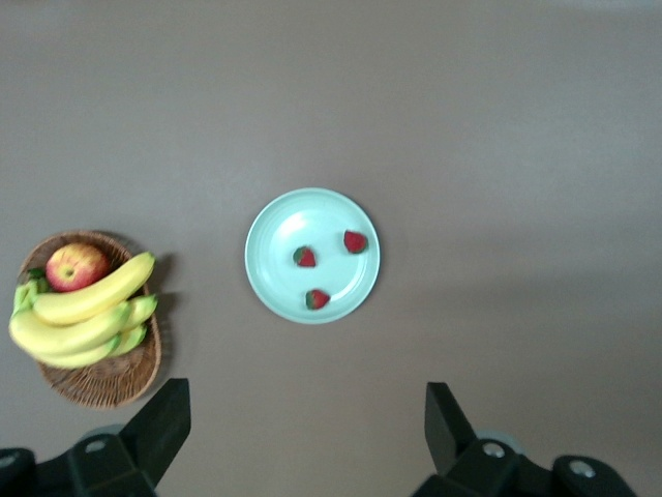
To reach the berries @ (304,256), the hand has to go left.
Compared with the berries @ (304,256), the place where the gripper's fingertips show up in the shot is lower.
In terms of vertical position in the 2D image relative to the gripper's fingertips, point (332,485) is further down.
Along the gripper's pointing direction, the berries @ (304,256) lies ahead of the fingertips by 42.4 centimetres.
